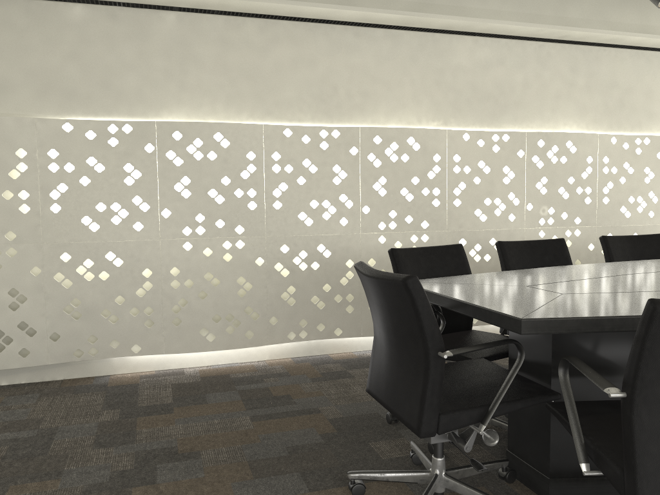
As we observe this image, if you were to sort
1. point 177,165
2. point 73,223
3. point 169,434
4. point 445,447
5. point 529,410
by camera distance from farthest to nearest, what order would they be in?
point 177,165 > point 73,223 > point 169,434 > point 445,447 > point 529,410

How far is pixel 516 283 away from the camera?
2.03 metres

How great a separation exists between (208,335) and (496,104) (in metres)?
2.40

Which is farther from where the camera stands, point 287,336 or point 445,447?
point 287,336

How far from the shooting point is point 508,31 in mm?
3630

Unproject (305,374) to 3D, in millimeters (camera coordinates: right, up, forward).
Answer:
(-134, -705, 3168)

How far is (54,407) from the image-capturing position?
2716 mm

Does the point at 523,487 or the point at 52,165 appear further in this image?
the point at 52,165

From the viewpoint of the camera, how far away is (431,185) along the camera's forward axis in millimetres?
3661

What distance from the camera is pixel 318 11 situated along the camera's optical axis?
3214 mm

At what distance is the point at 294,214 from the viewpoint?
134 inches

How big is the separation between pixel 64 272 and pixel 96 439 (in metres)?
1.08

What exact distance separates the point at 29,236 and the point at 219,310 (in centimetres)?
107

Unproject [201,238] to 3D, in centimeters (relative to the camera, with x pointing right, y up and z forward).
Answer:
(-74, 5, 327)

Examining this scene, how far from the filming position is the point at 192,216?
3243 mm

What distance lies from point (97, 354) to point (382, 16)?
2498mm

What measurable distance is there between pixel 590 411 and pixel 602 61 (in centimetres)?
333

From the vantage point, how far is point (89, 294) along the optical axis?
10.2 ft

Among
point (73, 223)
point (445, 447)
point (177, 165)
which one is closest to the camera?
point (445, 447)

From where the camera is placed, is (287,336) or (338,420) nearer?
(338,420)

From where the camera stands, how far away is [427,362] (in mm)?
1547

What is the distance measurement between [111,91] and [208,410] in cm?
178

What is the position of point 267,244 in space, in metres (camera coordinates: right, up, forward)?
(-0.37, 0.02, 3.37)
